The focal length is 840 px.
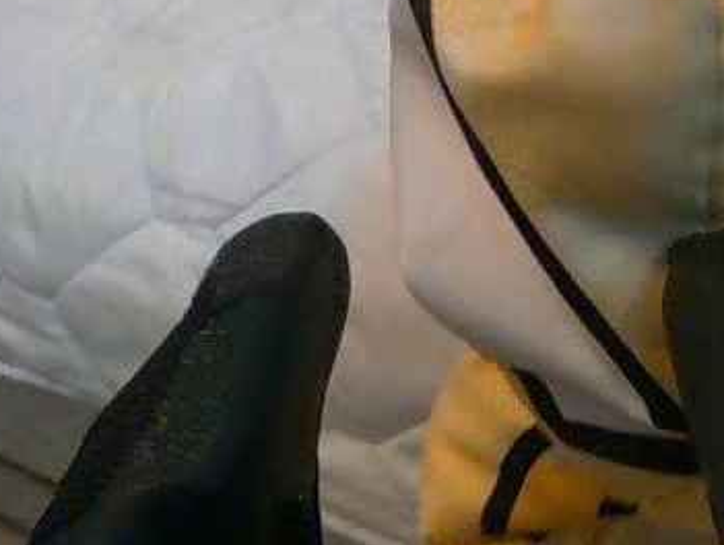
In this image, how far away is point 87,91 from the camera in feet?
1.491

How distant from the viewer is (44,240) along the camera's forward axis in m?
0.425

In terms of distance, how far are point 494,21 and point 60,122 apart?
1.299 ft

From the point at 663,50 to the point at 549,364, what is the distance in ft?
0.152

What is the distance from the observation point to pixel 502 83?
0.092 metres

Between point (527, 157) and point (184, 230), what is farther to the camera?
point (184, 230)

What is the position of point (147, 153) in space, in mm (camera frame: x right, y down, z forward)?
(-100, -56, 403)

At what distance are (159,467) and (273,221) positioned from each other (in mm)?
41

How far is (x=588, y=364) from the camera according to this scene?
0.108 m

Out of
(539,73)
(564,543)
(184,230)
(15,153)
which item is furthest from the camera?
(15,153)

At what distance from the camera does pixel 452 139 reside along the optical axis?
4.44 inches

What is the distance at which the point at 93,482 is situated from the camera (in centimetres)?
6.6

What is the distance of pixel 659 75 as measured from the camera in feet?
0.271

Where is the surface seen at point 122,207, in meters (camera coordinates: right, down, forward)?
(-0.110, -0.031, 0.398)

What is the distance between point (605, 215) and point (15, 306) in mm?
403

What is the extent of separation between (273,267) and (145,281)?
0.306 meters

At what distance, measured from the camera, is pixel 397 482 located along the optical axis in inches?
12.50

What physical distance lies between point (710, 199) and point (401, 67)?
50 mm

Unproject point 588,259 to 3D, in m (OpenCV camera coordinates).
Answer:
(0.028, -0.002, 0.102)

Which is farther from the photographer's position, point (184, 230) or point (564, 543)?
point (184, 230)

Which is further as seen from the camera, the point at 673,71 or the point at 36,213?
the point at 36,213

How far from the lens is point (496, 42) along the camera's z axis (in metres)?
0.094

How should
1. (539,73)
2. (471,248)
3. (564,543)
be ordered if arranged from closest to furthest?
(539,73) < (471,248) < (564,543)
